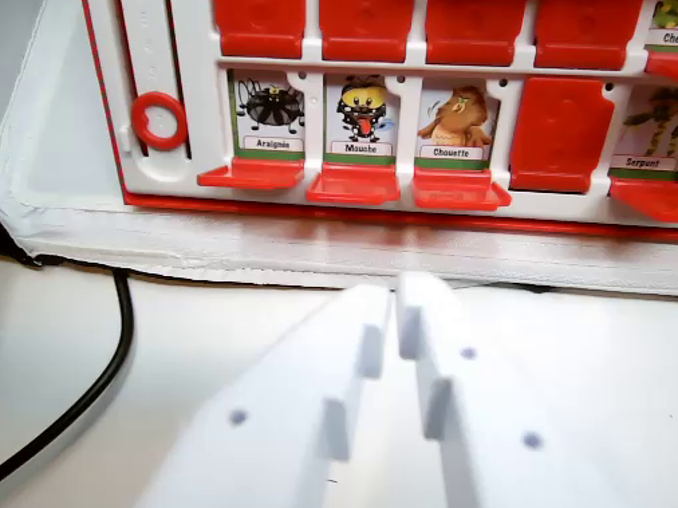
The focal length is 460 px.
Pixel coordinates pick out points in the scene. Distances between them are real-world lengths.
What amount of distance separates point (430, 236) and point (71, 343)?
0.14 meters

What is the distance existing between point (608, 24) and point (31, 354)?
0.748ft

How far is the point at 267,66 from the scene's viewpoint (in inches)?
5.86

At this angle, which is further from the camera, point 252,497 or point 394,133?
point 394,133

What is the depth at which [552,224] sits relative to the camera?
16.5cm

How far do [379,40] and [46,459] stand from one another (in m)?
0.18

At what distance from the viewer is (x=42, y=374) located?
0.18 m

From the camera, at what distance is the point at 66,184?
190mm

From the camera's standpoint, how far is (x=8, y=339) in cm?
18.4

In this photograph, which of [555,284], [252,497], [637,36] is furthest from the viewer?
[555,284]

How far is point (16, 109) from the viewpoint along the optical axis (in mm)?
200

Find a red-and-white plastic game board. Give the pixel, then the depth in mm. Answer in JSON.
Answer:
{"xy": [181, 58], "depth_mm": 149}

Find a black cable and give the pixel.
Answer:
(79,404)

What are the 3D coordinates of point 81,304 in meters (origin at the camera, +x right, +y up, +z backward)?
(-0.102, -0.020, -0.187)

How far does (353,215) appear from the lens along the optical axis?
6.78 inches

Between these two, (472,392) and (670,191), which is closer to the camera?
(472,392)

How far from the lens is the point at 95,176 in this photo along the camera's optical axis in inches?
7.48

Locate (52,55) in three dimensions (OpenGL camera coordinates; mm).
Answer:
(-128, 89, -207)

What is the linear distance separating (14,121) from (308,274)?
0.471ft
